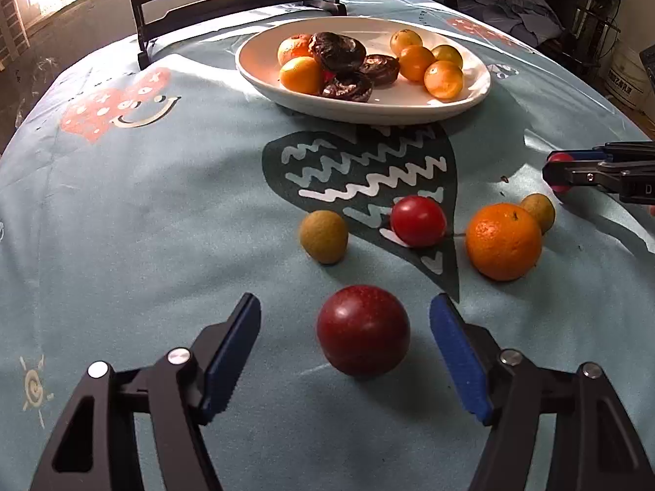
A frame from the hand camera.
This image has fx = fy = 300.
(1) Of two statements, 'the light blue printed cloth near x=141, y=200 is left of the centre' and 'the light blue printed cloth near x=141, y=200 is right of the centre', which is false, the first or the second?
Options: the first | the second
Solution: the second
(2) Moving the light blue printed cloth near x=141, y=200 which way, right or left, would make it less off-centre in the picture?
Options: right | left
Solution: right
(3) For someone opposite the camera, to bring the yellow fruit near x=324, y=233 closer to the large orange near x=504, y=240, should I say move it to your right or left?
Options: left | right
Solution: left
